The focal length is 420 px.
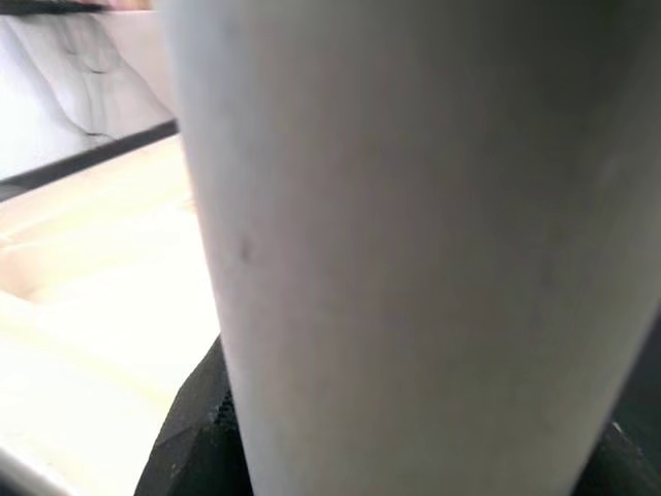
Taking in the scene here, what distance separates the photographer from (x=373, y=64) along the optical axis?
0.134ft

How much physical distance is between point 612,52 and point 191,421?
69 mm

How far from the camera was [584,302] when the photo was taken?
51 mm

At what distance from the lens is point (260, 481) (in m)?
0.064

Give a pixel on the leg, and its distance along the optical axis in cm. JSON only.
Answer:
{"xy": [414, 249], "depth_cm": 4.7}

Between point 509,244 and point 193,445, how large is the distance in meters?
0.049

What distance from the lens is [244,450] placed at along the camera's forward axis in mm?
65

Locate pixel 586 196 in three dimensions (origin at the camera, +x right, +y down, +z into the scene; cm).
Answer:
(2.8, -0.5, 4.5)

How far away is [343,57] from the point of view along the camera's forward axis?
4.1 centimetres

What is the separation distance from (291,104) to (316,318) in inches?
1.00

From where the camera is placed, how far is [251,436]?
0.204ft

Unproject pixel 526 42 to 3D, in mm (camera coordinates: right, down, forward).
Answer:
(18, -19, 39)

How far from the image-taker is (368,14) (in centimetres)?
3.9

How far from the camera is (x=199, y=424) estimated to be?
0.199ft
